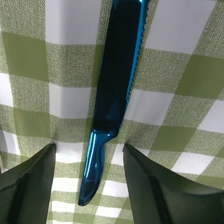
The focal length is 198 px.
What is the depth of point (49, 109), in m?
0.128
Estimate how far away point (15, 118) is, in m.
0.136
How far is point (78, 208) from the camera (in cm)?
21.6
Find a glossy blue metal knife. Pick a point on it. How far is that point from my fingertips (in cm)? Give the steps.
Where the fingertips would meet: at (88, 149), depth ≈ 14.9 cm
Glossy blue metal knife: at (116, 85), depth ≈ 11.3 cm
Forward = object depth - fingertip depth = 11.3 - 14.9 = -3.6 cm
Right of the fingertips ≈ 1.6 cm
Down from the fingertips ≈ -4.1 cm
Distance = √(forward² + right² + down²) = √((-3.6)² + 1.6² + (-4.1)²) = 5.7 cm
